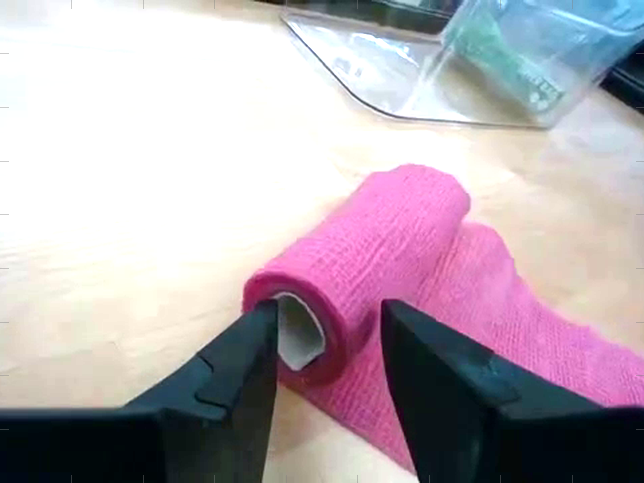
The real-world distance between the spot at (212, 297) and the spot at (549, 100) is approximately 343 millimetres.
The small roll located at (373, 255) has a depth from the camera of 128 millimetres.
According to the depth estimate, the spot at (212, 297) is 135 millimetres from the camera.
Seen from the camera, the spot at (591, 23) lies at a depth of 348 millimetres.
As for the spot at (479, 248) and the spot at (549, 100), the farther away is the spot at (549, 100).
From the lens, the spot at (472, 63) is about 398 millimetres away.
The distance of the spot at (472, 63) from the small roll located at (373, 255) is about 337 millimetres.
